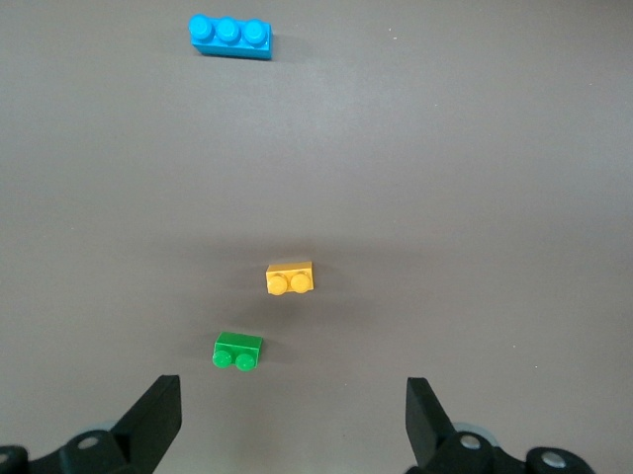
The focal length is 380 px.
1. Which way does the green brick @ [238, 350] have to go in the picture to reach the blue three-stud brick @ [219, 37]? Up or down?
up
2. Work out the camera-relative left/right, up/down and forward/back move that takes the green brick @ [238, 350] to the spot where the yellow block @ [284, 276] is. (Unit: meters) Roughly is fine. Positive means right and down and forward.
(0.07, -0.10, -0.02)
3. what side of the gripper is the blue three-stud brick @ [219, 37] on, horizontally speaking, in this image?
left
